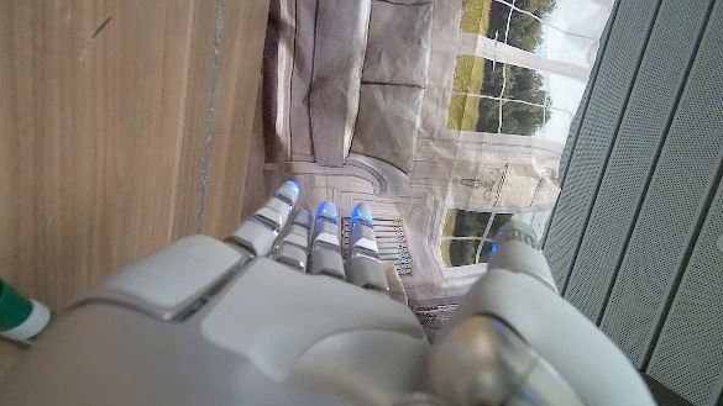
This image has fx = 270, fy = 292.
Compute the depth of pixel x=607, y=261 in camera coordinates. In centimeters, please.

126.2 cm

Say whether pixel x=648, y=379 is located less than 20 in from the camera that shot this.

no

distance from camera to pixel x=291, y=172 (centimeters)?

60.4 cm

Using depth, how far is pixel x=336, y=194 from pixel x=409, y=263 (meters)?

0.247 m

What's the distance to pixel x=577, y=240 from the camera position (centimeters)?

140.5 cm

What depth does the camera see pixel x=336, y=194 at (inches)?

24.9 in

